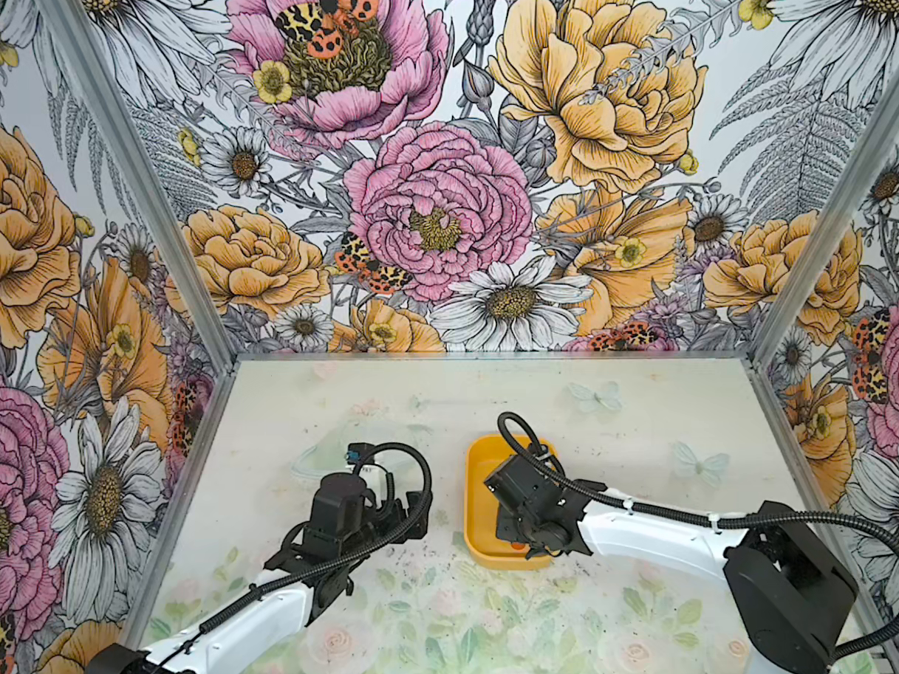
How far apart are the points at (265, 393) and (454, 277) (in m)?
0.463
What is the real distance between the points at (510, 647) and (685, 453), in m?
0.501
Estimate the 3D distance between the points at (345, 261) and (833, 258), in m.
0.917
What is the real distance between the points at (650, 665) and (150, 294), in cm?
103.1
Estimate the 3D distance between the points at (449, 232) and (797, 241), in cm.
66.1
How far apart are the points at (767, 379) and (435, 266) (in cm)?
78.4
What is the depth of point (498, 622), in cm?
87.0
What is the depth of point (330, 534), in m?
0.669
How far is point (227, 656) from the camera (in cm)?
49.2
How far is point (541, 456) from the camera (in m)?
0.820
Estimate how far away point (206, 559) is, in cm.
93.3
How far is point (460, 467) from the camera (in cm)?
100.1
